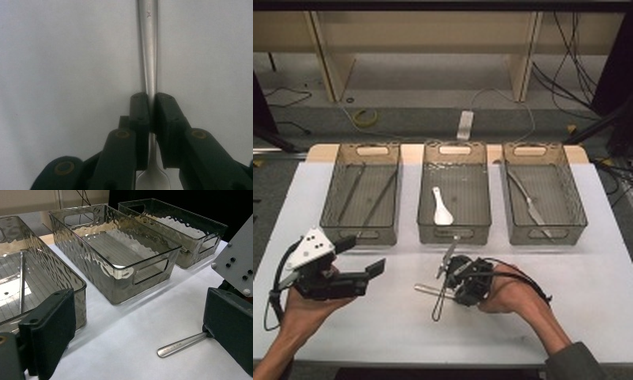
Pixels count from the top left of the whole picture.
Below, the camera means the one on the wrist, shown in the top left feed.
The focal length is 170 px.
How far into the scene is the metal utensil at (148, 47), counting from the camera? 4.0 inches.
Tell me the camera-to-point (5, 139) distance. 4.5 inches.
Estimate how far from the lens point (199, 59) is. 4.2 inches.
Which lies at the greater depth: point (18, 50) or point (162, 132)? Point (18, 50).
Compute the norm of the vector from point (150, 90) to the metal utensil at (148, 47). 1.0 inches.
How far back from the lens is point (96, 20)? 4.3 inches.
